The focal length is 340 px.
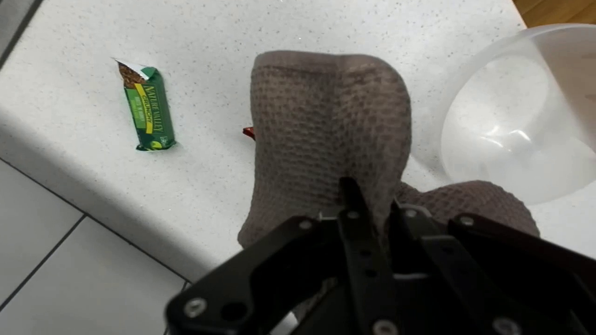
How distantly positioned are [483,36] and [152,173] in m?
0.463

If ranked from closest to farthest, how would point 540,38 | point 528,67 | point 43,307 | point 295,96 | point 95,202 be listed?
point 295,96 < point 540,38 < point 528,67 < point 43,307 < point 95,202

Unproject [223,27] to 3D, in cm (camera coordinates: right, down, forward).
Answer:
(-8.9, -15.6, 38.8)

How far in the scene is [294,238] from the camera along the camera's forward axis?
111mm

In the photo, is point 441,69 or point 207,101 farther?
point 207,101

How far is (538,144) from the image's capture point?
0.435 m

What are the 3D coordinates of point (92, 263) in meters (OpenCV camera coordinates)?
(-0.310, 0.149, 0.506)

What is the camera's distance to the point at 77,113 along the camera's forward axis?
452 millimetres

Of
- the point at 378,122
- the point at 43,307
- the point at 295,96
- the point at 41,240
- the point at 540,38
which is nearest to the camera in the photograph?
the point at 378,122

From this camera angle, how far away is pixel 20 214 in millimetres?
471

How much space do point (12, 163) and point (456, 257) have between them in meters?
0.615

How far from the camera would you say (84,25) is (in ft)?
1.291

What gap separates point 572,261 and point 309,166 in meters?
0.105

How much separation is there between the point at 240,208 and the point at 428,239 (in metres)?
0.444

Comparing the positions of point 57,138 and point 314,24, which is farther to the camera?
point 57,138

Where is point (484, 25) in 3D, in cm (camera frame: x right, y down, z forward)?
(20.3, -15.3, 37.6)

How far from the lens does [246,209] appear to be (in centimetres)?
52.5

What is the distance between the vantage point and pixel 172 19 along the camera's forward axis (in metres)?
0.386

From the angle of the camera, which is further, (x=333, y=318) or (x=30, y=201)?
(x=30, y=201)

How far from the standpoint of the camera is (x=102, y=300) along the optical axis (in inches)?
19.11

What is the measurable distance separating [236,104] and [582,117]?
0.418 m

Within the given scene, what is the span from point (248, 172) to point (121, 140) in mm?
180

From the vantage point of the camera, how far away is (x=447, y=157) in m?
0.420
